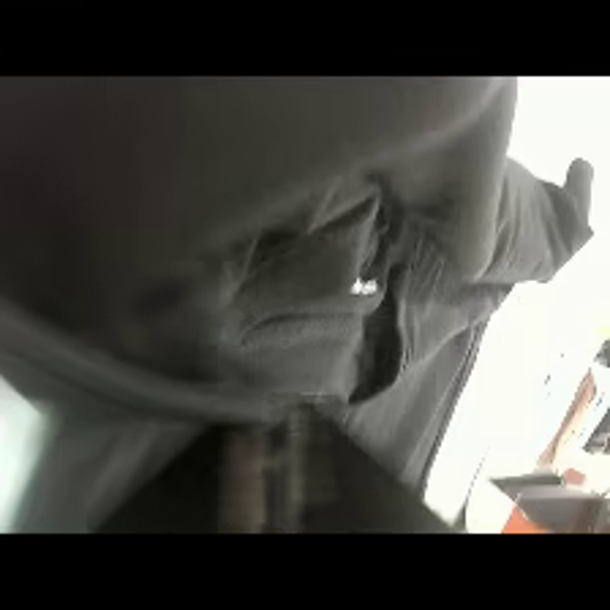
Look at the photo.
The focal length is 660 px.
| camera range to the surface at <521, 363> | 73.5 centimeters. |
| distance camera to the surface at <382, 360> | 32.1 centimeters. |
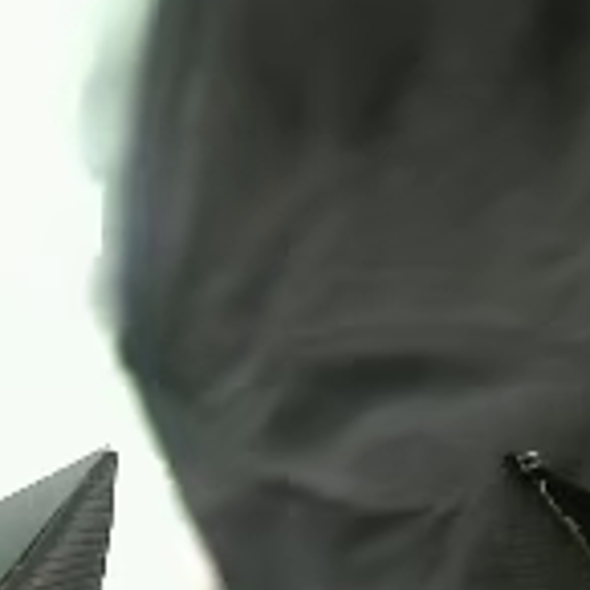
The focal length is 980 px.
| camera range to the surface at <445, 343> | 25.1 centimeters. |
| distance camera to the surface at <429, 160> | 19.7 centimeters. |
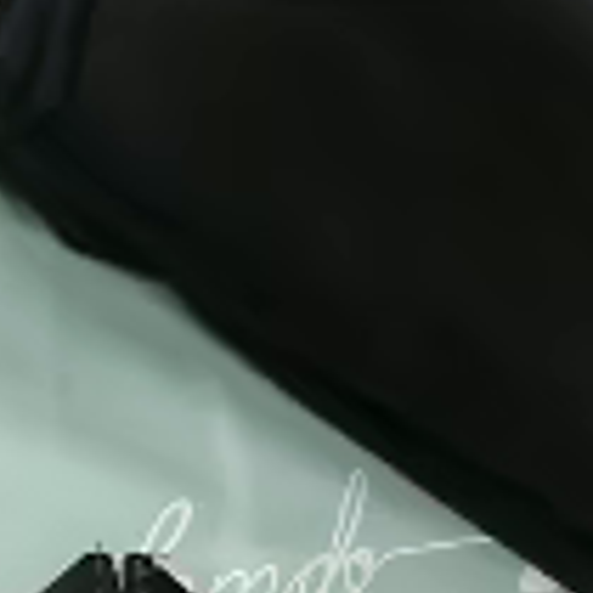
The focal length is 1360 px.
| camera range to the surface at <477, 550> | 43.6 centimeters. |
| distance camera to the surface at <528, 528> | 44.9 centimeters. |
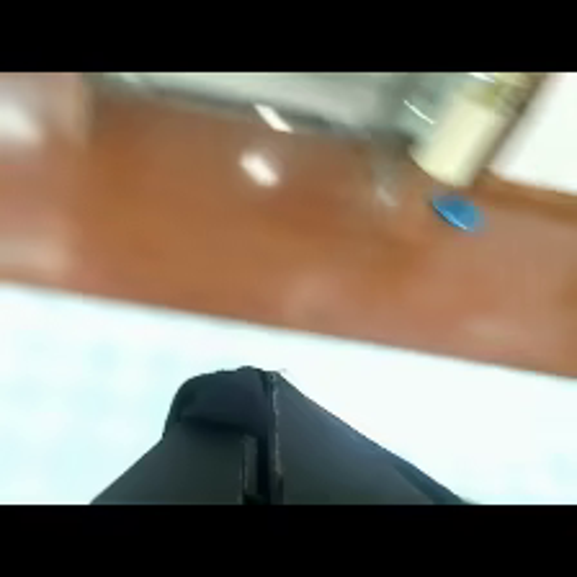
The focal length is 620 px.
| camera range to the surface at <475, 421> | 84.3 centimeters. |
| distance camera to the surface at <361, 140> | 134.2 centimeters. |
